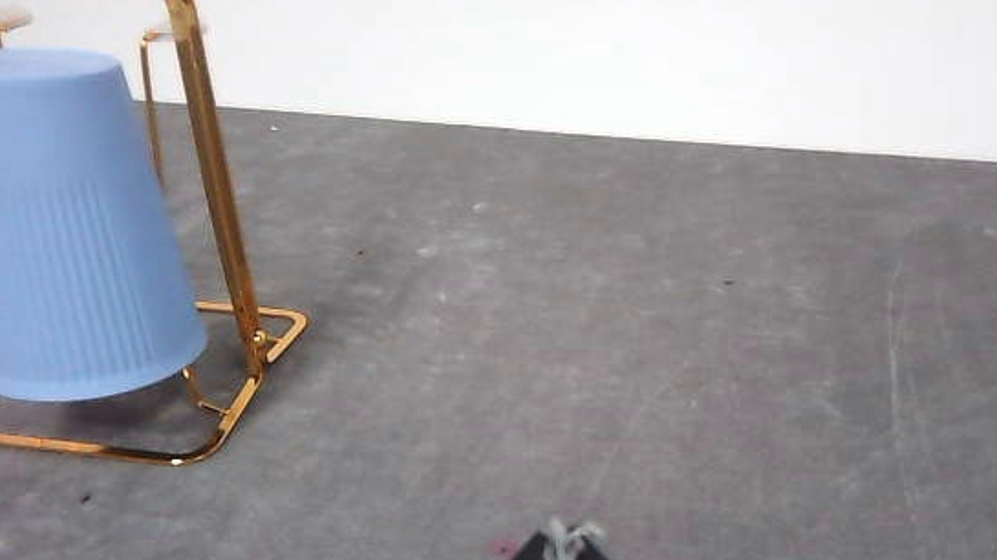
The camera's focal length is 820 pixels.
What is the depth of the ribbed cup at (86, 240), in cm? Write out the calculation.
Real size ≈ 11.7 cm
Edge pixels: (86, 52), (86, 398)
Apparent size = 398 − 52 = 346 px
Distance from the camera = focal length × real size ÷ apparent size = 820 × 11.7 ÷ 346 = 27.7 cm
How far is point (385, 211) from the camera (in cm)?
55.7
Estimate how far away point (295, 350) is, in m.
0.403
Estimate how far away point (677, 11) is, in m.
0.672
